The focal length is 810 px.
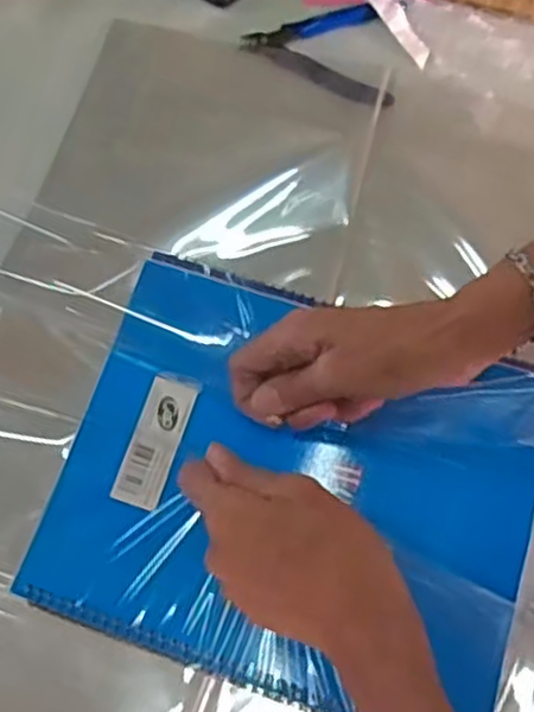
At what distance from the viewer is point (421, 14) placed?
0.582 meters

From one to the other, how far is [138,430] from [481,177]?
298 millimetres

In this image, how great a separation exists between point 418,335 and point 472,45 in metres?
0.299

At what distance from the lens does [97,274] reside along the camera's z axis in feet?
1.787

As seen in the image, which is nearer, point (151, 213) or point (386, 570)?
point (386, 570)

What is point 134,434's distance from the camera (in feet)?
1.491

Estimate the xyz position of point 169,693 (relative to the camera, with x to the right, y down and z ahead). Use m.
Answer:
(-0.056, 0.190, 0.470)

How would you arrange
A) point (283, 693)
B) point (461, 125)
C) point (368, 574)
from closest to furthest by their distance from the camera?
point (368, 574) < point (283, 693) < point (461, 125)

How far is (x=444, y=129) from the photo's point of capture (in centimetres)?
56.4

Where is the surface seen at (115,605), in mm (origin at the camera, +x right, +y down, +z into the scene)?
(-78, 129, 427)

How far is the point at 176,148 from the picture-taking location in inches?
23.10

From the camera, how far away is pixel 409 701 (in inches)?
12.92

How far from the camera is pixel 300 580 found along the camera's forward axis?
355mm

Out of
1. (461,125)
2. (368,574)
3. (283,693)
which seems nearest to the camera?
(368,574)

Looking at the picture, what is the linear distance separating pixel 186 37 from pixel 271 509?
381 millimetres

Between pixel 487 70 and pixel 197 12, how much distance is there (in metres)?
0.219

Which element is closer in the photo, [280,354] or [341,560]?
[341,560]

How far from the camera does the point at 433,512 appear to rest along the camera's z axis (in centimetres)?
46.0

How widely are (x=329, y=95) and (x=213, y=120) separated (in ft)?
0.285

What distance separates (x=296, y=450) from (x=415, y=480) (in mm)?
73

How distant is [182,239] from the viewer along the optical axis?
0.561 metres

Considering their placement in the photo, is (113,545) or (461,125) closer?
(113,545)
